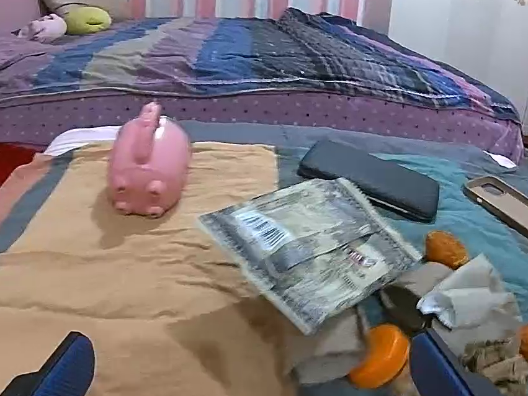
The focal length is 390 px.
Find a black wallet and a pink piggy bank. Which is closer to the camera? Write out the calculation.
Black wallet: pixel (409, 193), depth ≈ 37.6 cm
Pink piggy bank: pixel (151, 151), depth ≈ 30.7 cm
Compare the depths: 30.7 < 37.6
Closer to the camera: pink piggy bank
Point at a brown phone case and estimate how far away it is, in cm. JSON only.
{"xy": [520, 212], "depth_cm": 37.7}
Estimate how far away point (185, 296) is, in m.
0.257
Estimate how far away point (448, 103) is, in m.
0.898
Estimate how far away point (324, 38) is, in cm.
142.1
